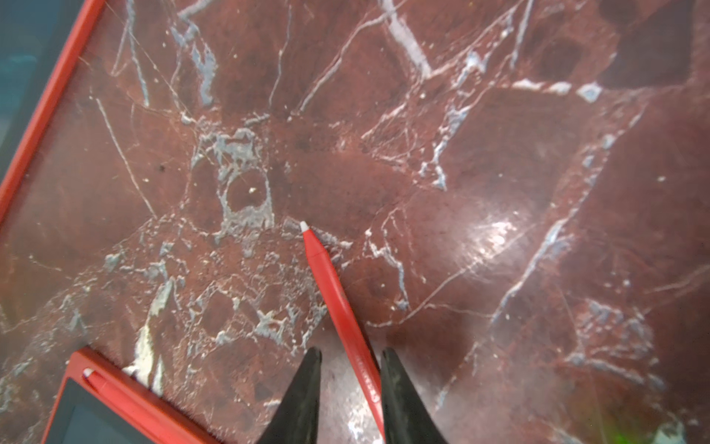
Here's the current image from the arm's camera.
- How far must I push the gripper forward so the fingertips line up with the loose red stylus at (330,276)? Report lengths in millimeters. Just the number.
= 20
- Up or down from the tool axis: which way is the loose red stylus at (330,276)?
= up
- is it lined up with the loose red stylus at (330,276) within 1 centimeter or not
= no
